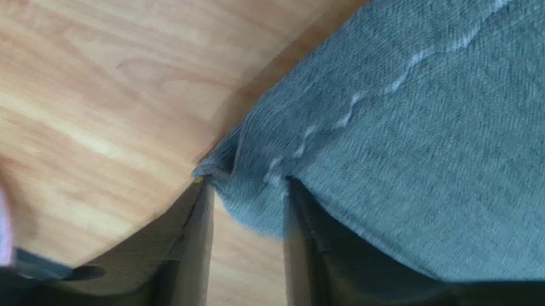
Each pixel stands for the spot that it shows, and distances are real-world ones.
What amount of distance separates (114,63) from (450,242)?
0.146 m

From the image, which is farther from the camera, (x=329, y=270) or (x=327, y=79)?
(x=327, y=79)

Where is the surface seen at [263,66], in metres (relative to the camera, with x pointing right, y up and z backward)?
(-0.003, 0.025, -0.129)

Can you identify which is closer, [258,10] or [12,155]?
[258,10]

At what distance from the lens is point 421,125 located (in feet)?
0.459

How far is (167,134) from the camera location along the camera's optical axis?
15.7 cm

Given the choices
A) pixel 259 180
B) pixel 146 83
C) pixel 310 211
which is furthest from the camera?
pixel 259 180

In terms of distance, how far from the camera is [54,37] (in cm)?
13.1

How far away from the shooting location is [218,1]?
115 mm

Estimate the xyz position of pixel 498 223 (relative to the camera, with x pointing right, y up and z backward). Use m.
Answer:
(0.085, -0.026, -0.175)

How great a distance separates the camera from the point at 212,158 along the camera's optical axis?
161mm

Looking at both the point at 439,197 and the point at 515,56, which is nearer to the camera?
the point at 515,56

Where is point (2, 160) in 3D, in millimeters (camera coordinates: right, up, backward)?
(-113, -3, -183)

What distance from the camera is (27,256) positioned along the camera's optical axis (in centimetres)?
25.3

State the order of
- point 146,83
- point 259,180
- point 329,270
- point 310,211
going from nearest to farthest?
point 329,270, point 310,211, point 146,83, point 259,180

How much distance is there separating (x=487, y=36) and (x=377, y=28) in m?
0.027

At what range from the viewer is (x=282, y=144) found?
0.148 metres

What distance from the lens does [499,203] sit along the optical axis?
0.166 meters

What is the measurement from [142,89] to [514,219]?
14.1cm

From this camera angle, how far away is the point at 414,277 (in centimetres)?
7.7

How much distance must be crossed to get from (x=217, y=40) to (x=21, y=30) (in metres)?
0.061

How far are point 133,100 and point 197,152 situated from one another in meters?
0.030

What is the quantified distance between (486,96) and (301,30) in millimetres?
56
